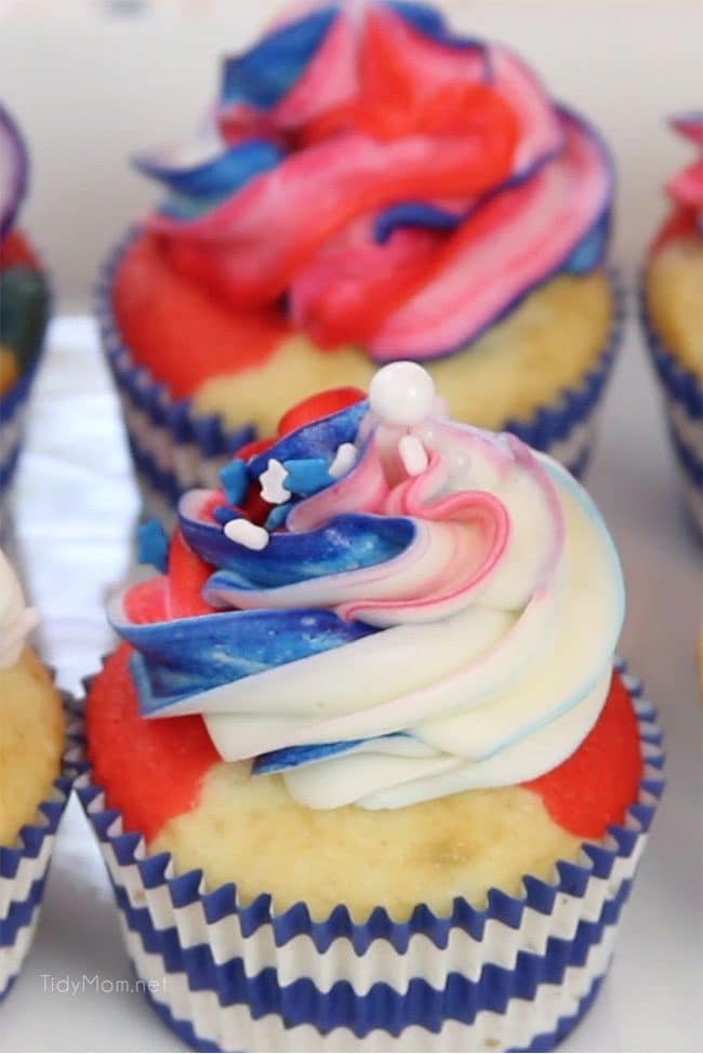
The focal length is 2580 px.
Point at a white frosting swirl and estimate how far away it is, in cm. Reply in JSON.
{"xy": [443, 627], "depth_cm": 28.3}
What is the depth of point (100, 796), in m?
0.30
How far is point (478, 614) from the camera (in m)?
0.28
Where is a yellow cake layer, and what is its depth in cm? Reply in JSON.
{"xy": [363, 844], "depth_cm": 28.2}
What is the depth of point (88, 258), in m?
0.47
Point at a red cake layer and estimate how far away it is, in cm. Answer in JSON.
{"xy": [186, 757], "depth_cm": 29.1}
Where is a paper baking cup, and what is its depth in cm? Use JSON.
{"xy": [213, 443], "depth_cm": 36.5}
